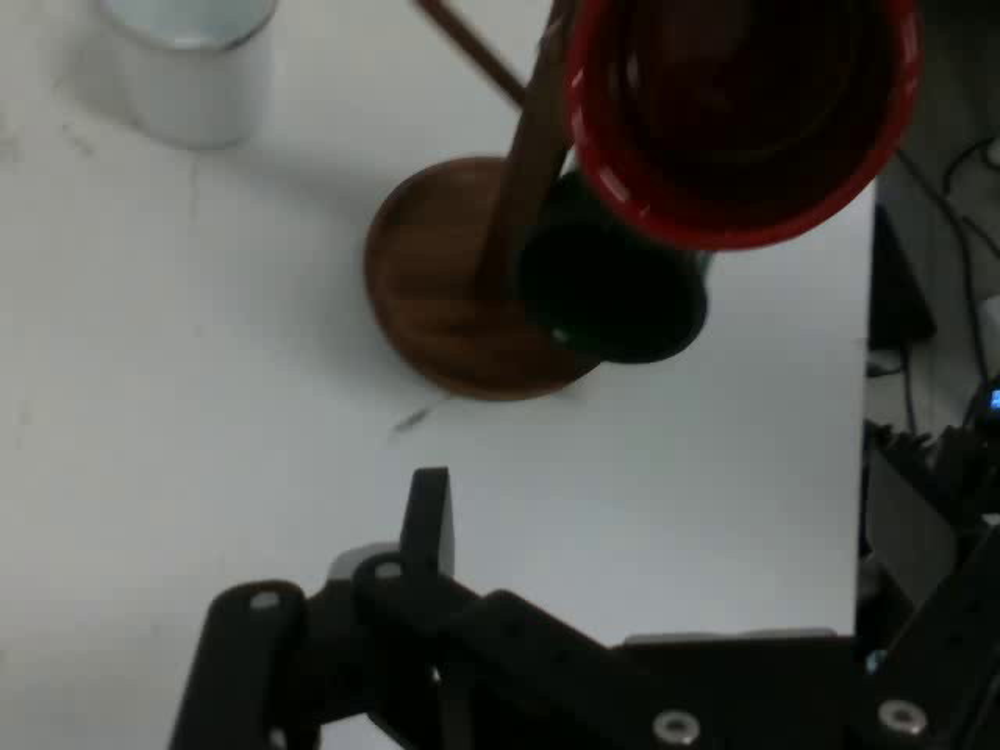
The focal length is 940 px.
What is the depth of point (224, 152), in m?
0.514
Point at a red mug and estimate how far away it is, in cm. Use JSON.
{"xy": [730, 121], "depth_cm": 35.0}
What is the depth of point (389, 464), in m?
0.466
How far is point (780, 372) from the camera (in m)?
0.535
